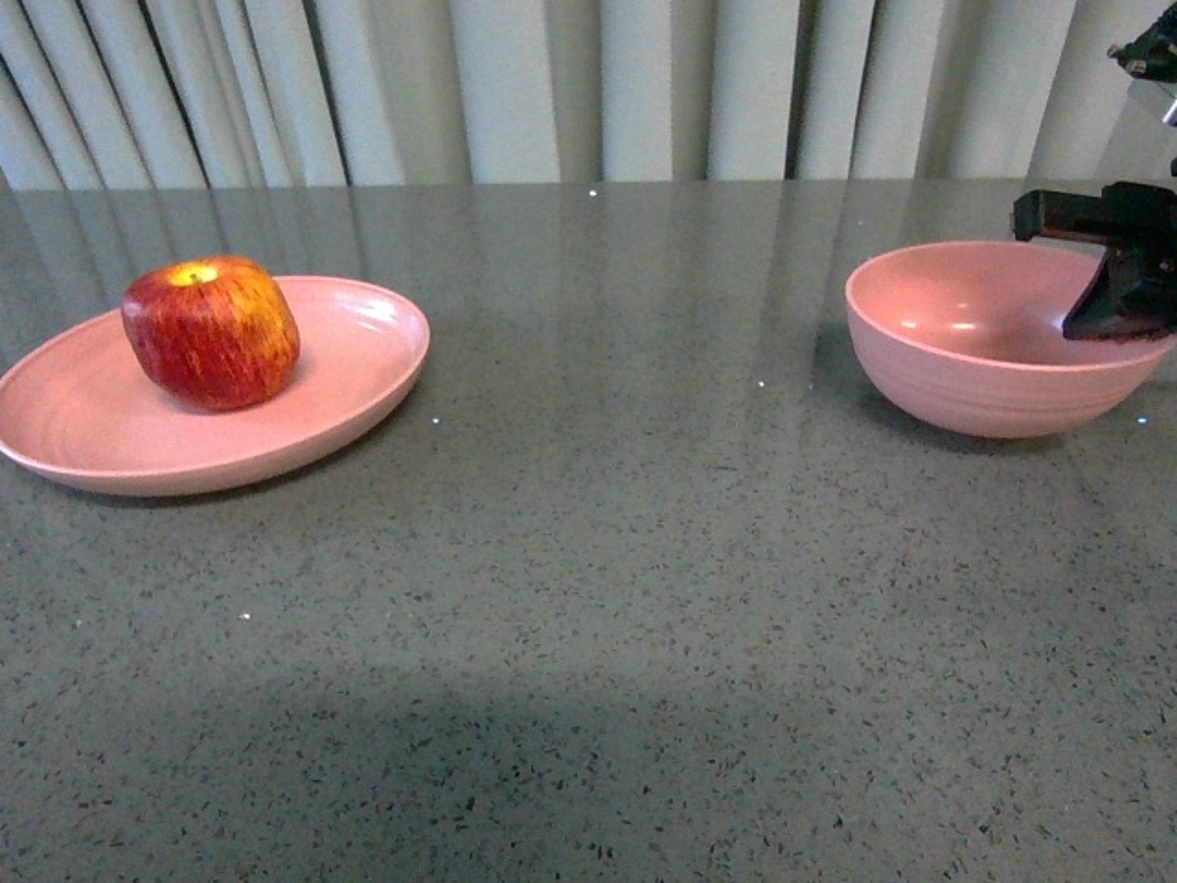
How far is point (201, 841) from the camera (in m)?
0.188
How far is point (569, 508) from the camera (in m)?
0.298
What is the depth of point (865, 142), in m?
0.684
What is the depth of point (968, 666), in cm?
23.2
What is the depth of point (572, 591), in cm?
25.9
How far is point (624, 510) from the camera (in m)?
0.297
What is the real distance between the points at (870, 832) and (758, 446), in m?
0.177
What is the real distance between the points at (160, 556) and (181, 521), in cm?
1.9
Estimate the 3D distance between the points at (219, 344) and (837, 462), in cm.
27.9
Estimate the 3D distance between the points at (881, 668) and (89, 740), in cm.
24.3
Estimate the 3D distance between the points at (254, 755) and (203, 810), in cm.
1.8
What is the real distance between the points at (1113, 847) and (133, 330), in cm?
39.1
